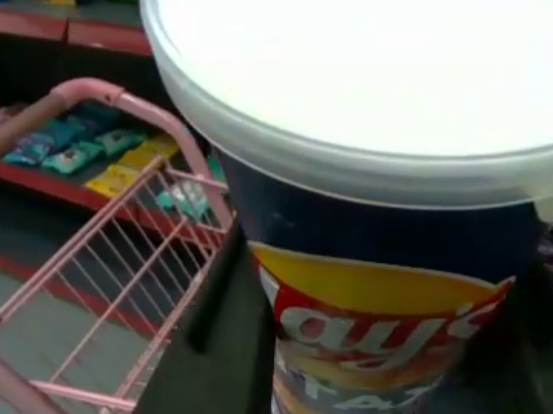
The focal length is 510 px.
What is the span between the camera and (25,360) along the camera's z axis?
1608 mm

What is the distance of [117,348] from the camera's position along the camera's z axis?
58.60 inches

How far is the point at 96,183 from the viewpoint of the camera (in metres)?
1.21

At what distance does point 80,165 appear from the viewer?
129.6 centimetres

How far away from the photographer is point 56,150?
4.458ft

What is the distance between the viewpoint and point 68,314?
168.7 cm

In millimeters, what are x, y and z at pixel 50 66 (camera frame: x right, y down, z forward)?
(-634, -396, 1501)

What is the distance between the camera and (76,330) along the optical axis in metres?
1.64

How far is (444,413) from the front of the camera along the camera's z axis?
1.03m

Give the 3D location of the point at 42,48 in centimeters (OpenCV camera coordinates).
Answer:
(-64.0, -43.8, 146.7)

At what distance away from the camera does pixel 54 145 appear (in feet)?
4.48
